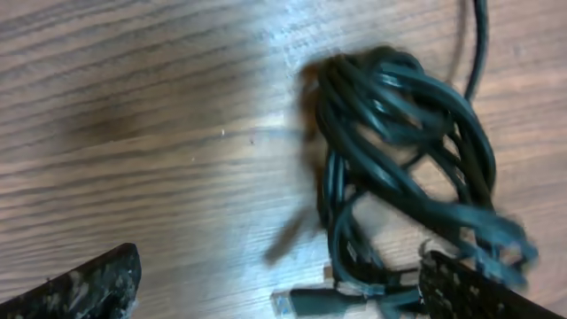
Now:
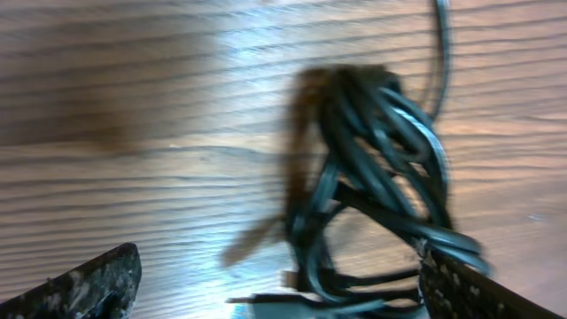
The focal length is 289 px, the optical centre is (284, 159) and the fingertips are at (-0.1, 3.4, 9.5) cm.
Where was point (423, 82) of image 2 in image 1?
[452, 44]
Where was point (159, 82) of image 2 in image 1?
[205, 74]
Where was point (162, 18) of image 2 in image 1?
[201, 14]
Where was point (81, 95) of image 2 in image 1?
[143, 94]
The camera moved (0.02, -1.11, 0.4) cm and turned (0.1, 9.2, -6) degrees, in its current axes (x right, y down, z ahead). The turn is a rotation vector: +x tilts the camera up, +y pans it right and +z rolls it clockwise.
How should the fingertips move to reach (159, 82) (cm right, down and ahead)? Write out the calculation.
Match in image 1: (205, 74)
Lens distortion: small
With the camera's turn undone = (205, 74) rotated by (-0.1, -9.2, 6) degrees = (163, 59)
Shift in y = 59 - 82 = -23 px
Pixels from centre = 59 - 159 = -100 px
Depth = (focal length · move down - pixels from centre · move ahead) / shift = (289 · (-1.11) - (-100) · 0.4) / (-23) = (-320.79 - (-40)) / (-23) = -280.79 / (-23) = 12.2 cm
Right of the camera = (x - centre x) · depth / focal length = (159 - 284) · 12.2 / 289 = -5.3 cm
Down from the camera = (y - centre y) · depth / focal length = (82 - 159) · 12.2 / 289 = -3.3 cm
From the fingertips = (right, down, depth) - fingertips = (-5.3, -3.3, 12.2) - (-0.1, 3.4, 9.5) = (-5.2, -6.7, 2.7) cm
Between the fingers? no
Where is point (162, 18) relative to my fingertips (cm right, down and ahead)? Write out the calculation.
Match in image 1: (201, 14)
Lens distortion: small
With the camera's turn undone = (201, 14) rotated by (-0.1, -9.2, 6) degrees = (165, -5)
Shift in y = -5 - 18 = -23 px
Pixels from centre = -5 - 159 = -164 px
Depth = (focal length · move down - pixels from centre · move ahead) / shift = (289 · (-1.11) - (-164) · 0.4) / (-23) = (-320.79 - (-65.6)) / (-23) = -255.19 / (-23) = 11.1 cm
Right of the camera = (x - centre x) · depth / focal length = (162 - 284) · 11.1 / 289 = -4.7 cm
Down from the camera = (y - centre y) · depth / focal length = (18 - 159) · 11.1 / 289 = -5.4 cm
From the fingertips = (right, down, depth) - fingertips = (-4.7, -5.4, 11.1) - (-0.1, 3.4, 9.5) = (-4.6, -8.8, 1.6) cm
Between the fingers? no
